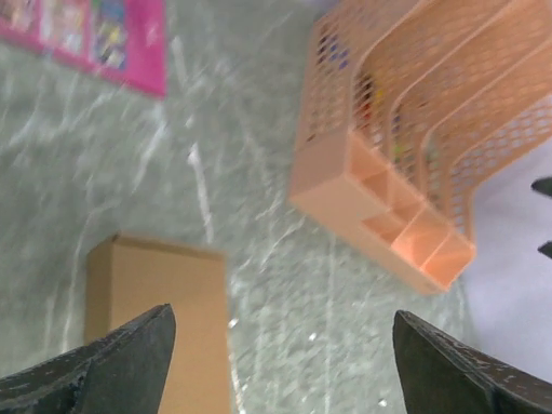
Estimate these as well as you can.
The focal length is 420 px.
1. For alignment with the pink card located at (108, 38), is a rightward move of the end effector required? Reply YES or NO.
NO
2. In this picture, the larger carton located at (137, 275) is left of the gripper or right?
left
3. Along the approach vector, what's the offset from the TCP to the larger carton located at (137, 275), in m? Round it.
0.09
